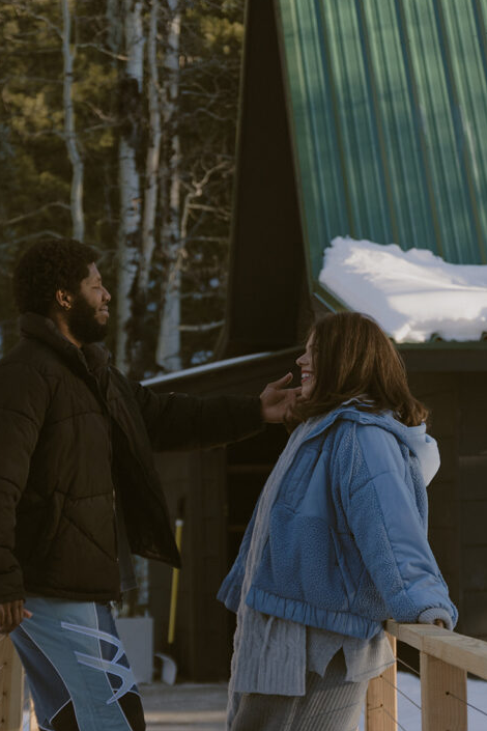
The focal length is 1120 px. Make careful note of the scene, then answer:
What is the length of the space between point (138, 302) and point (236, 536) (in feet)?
11.6

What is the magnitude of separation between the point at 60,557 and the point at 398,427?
94 cm

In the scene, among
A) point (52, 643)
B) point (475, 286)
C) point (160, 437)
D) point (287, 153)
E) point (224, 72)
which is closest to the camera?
point (52, 643)

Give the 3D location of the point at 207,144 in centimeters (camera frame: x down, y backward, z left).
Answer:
(-324, -1666, 53)

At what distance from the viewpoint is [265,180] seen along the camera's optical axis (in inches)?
363

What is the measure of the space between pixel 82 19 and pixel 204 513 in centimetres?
949

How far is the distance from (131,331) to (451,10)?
6.33 metres

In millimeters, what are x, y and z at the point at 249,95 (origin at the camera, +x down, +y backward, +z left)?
(-2092, -8837, -43)

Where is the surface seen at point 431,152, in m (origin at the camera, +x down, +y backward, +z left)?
(-1.36, -7.30, -1.21)

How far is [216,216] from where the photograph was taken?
698 inches

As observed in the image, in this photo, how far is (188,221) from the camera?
19112 millimetres

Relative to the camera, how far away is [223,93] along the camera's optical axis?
656 inches

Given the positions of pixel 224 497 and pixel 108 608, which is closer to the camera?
pixel 108 608

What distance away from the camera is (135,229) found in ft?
43.4

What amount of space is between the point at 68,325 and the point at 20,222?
15.4 meters

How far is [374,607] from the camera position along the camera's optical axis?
9.22ft

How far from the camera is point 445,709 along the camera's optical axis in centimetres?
257

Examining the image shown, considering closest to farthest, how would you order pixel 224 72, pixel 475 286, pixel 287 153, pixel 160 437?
pixel 160 437
pixel 475 286
pixel 287 153
pixel 224 72

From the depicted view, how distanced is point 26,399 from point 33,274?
17.5 inches

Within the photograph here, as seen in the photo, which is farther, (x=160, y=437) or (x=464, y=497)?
(x=464, y=497)

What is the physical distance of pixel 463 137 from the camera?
24.1ft

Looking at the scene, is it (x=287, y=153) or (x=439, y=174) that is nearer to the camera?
(x=439, y=174)

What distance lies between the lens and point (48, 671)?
9.64 feet
